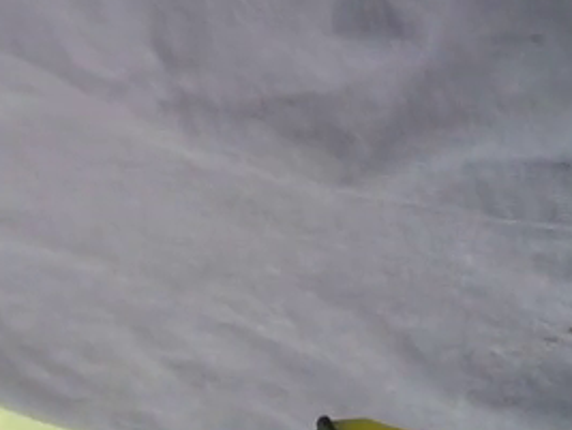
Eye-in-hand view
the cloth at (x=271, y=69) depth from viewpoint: 151 millimeters.
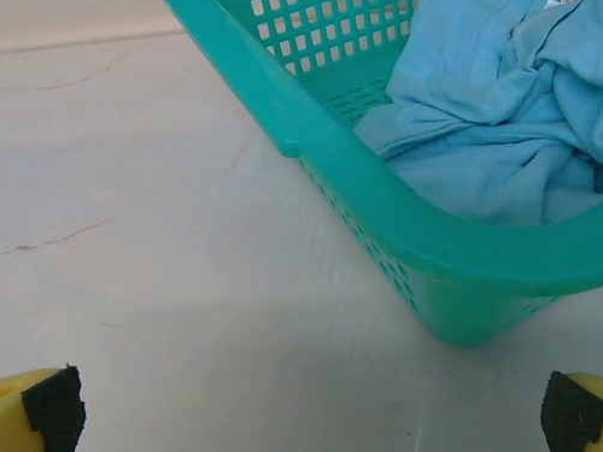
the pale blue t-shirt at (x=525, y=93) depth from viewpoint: 216 millimeters.
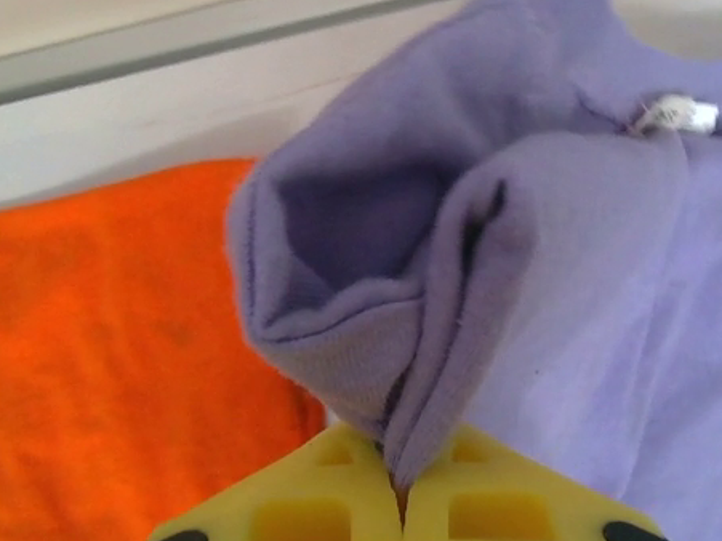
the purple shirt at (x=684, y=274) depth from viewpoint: 227 millimeters.
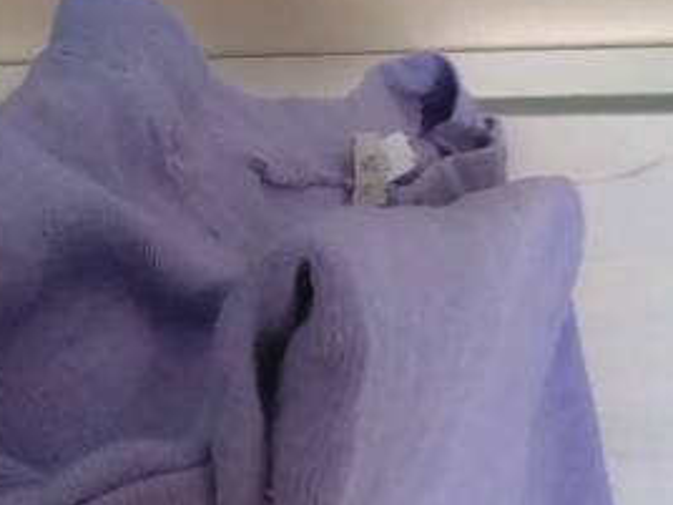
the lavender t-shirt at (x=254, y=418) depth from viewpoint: 76 millimeters.
